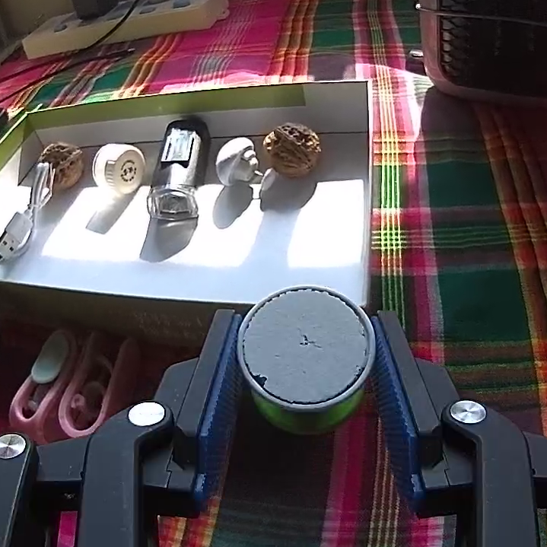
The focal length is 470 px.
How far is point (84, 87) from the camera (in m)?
0.387
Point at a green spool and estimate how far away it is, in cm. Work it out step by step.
Pixel: (304, 366)
Endpoints: (249, 385), (373, 327)
Apparent span = sqrt((373 - 249)^2 + (385 - 327)^2) = 137 px
Physical span ≈ 3.3 cm
Depth = focal length * physical span / apparent span = 470 * 3.3 / 137 = 11.3 cm
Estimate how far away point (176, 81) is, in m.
0.359
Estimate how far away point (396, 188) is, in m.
0.239
